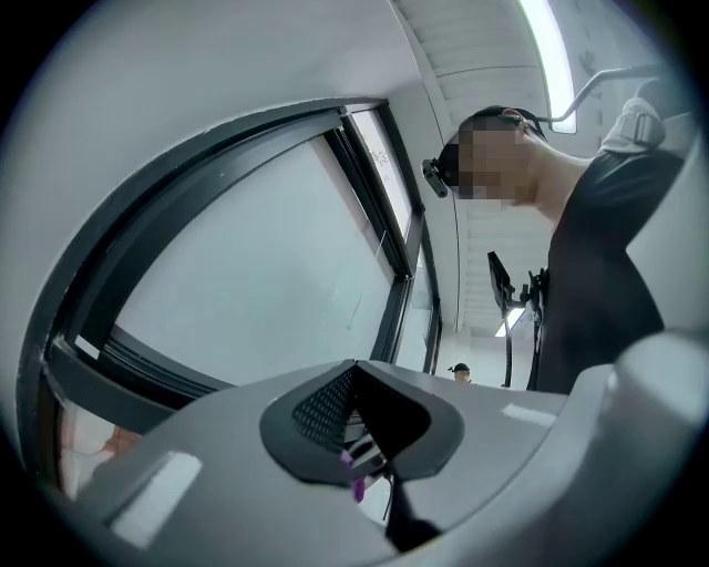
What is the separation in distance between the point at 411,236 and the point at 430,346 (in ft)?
7.46

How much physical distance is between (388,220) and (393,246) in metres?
0.15

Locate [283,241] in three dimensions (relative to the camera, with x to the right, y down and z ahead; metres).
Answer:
(-0.181, -0.103, 0.392)

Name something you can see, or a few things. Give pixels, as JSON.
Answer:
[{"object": "glass pane", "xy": [255, 277]}]

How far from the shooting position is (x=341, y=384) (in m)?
0.09

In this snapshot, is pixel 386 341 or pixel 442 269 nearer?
pixel 386 341

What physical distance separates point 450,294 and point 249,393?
3.10m

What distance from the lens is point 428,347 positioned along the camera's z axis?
2.73 meters

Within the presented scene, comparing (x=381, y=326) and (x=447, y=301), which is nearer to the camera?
(x=381, y=326)

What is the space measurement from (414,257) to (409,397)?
1.16 metres

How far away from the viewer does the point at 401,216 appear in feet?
4.42

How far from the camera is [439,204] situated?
1.52 metres

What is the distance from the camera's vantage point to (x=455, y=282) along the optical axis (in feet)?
7.83

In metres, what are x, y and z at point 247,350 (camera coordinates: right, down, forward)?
(-0.234, 0.147, 0.312)

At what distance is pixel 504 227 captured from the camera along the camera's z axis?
1425mm

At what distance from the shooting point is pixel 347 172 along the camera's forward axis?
57.6cm

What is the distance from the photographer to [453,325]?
138.29 inches

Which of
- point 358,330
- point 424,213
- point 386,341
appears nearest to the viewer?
point 358,330
